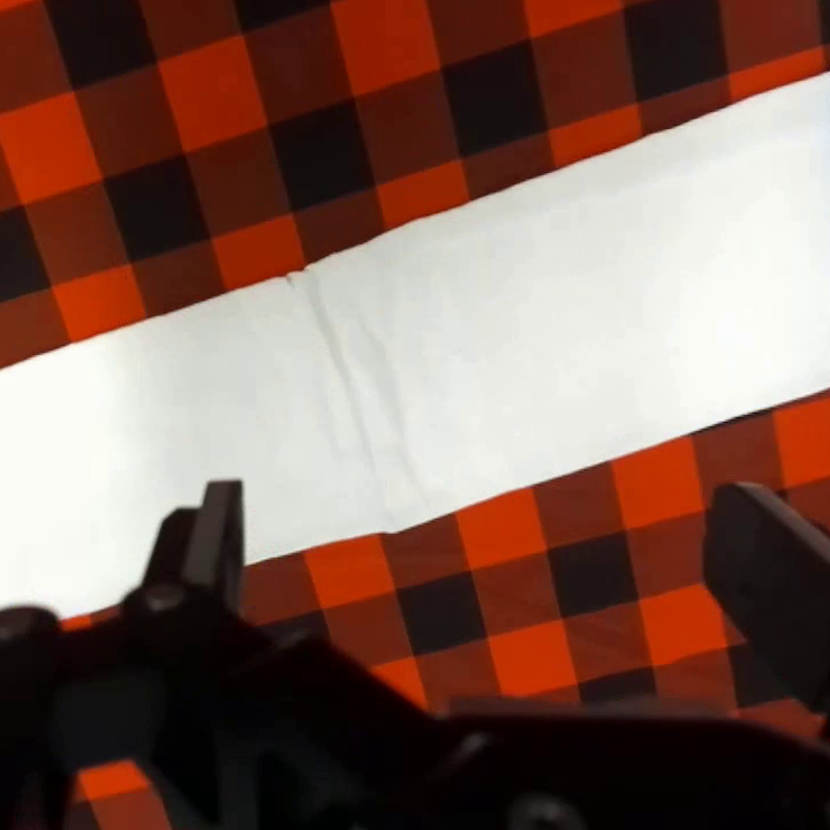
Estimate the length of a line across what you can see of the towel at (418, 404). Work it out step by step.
True span ≈ 14.3 cm
Opposite edges: (366, 244), (452, 509)
Apparent span = √((452 - 366)² + (509 - 244)²) = 279 px
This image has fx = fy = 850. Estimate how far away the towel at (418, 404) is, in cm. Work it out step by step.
Depth = focal length × true span / apparent span = 850 × 14.3 / 279 = 43.6 cm
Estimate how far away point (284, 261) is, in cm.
40.5
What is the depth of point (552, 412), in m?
0.423
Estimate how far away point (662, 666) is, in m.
0.462
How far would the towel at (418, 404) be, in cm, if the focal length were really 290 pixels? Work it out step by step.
Depth = focal length × true span / apparent span = 290 × 14.3 / 279 = 14.9 cm
